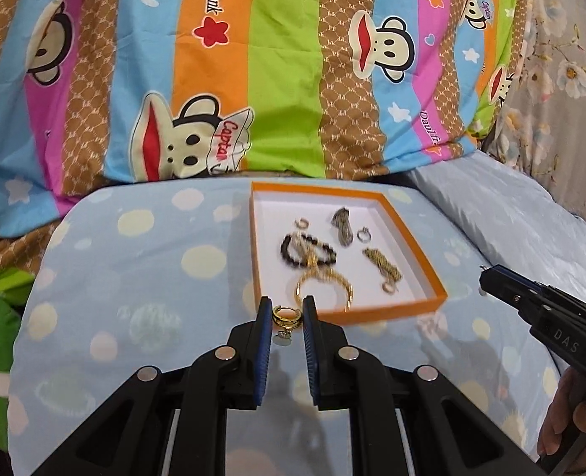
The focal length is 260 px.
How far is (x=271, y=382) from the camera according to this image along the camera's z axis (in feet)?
0.61

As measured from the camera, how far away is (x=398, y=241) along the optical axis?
1.143 ft

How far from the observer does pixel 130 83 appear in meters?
0.30

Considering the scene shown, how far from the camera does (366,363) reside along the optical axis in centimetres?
6.7

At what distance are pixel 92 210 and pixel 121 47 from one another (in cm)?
28.3

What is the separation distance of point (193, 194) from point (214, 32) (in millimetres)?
298

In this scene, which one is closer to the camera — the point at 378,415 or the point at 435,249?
the point at 378,415

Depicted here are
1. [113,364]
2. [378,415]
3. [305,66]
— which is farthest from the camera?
[305,66]

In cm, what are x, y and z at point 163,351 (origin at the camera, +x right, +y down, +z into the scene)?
(-10.8, 9.7, 18.4)

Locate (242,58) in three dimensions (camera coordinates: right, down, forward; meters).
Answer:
(-0.087, -0.318, 0.372)

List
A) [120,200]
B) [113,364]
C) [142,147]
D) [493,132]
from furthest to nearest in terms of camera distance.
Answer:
[493,132] > [142,147] > [120,200] > [113,364]

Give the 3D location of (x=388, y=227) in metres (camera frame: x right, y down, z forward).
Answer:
(0.145, -0.015, 0.373)

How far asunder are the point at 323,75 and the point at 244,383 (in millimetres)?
523

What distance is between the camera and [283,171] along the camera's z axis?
1.487ft

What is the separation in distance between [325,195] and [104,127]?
1.308ft

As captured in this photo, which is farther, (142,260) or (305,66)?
(305,66)

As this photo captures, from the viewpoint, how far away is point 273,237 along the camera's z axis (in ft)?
1.03

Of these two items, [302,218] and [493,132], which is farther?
[493,132]

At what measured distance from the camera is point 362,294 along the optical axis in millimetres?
272

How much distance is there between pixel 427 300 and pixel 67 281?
38.9cm

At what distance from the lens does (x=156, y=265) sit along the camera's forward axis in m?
0.25

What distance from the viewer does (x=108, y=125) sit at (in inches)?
12.95

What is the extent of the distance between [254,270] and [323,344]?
7.39 inches
